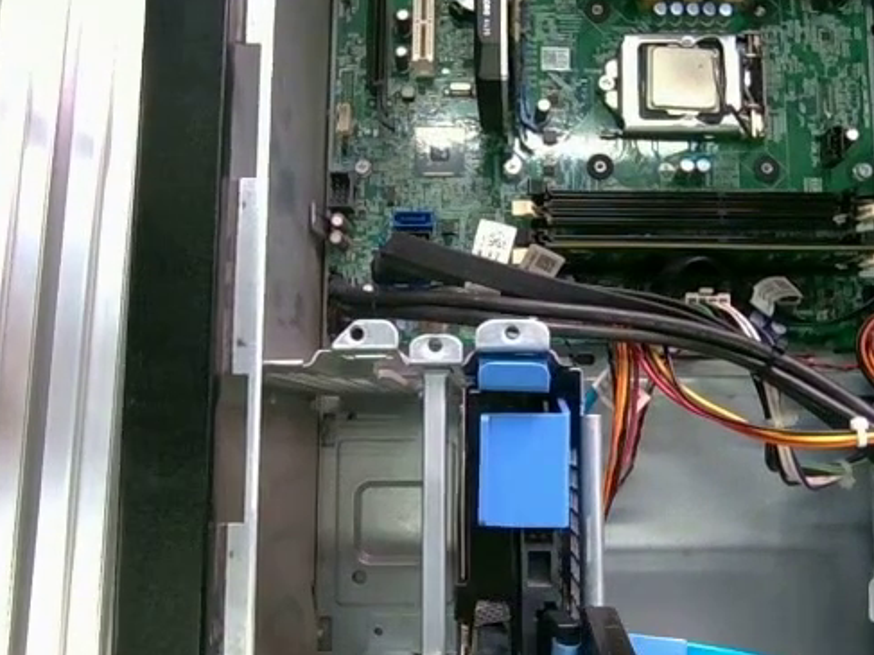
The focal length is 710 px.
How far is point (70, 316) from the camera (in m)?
0.325
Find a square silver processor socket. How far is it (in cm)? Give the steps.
Location: (682, 76)
Opposite edges: (646, 78), (720, 78)
Size in pixels = 720 − 646 = 74 px
Physical size ≈ 3.3 cm
Depth = focal length × physical size ÷ size in pixels = 710 × 3.3 ÷ 74 = 31.7 cm
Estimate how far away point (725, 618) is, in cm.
31.2
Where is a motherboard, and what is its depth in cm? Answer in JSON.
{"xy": [630, 94], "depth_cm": 31.5}
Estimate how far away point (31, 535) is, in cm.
31.5
